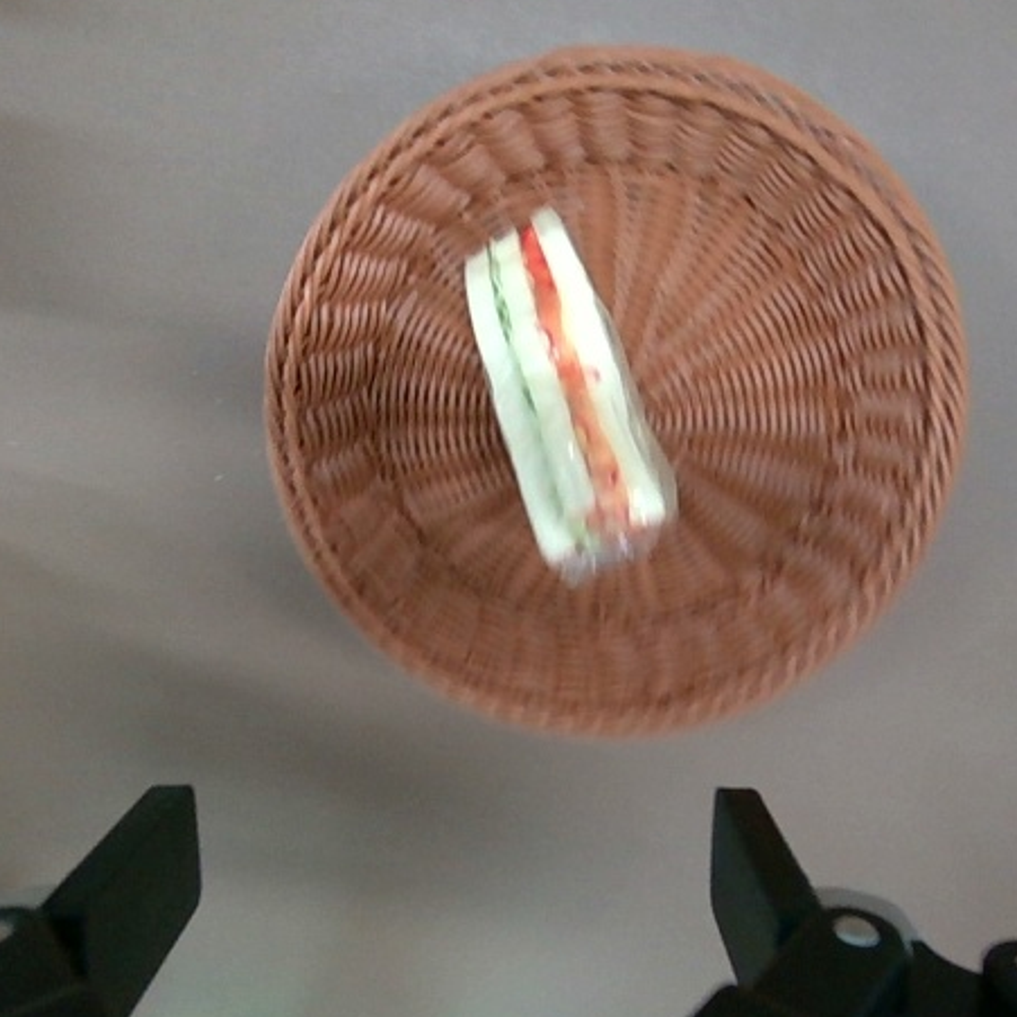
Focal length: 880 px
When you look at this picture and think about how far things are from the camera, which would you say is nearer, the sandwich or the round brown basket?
the sandwich

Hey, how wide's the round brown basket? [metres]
0.289 meters

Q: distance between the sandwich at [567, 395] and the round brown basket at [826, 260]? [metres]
0.142 meters

